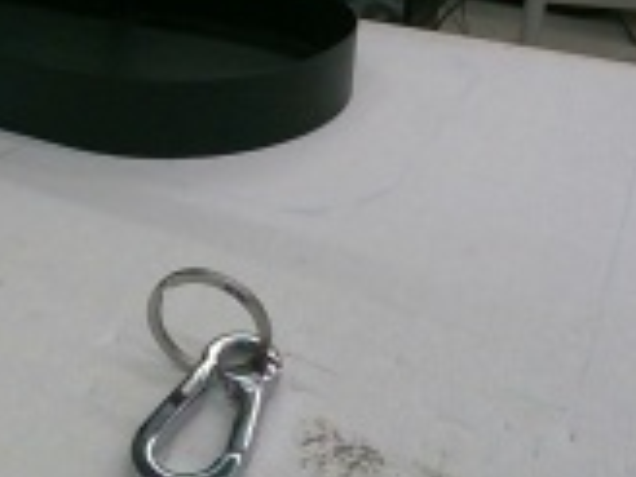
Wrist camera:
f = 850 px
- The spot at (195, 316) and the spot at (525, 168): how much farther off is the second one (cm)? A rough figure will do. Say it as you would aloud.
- eight centimetres
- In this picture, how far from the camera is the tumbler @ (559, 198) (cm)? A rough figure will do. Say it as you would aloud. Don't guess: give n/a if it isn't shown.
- n/a
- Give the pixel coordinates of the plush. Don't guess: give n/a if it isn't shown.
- n/a
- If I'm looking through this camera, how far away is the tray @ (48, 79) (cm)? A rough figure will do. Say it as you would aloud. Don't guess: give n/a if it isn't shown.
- twenty-nine centimetres
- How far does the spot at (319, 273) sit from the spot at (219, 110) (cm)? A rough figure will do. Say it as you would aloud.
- eight centimetres
